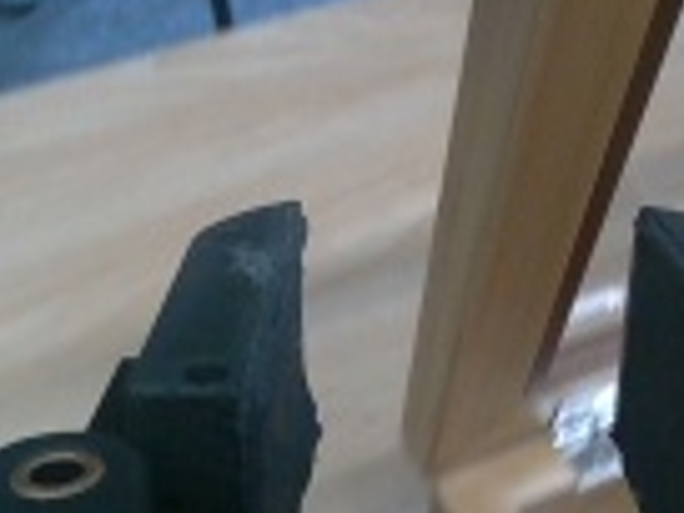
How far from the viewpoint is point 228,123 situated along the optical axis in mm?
406

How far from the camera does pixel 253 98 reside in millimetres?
416

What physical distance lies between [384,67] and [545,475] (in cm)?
24.1

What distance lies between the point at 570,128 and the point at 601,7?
0.020 m

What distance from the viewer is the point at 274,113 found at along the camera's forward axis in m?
0.410

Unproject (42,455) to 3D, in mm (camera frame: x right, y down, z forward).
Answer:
(-20, 13, 72)

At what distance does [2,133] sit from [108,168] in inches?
1.84

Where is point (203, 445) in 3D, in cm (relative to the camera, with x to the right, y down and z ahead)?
(-0.9, 1.3, 7.6)

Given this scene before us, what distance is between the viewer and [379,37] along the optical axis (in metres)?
0.440

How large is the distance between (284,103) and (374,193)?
0.059m

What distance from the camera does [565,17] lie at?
0.143 meters

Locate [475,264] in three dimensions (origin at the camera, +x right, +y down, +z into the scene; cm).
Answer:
(2.2, 0.1, 17.9)

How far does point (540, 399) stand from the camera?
21.5 centimetres

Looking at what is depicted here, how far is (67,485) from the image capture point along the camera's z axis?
0.231ft

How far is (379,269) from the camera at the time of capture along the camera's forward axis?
35.5 centimetres

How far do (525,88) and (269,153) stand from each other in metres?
0.249

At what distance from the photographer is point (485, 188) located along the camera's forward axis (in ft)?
0.552

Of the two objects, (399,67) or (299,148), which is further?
(399,67)

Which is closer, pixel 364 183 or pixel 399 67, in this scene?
pixel 364 183

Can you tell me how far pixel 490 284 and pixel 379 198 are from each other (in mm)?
198
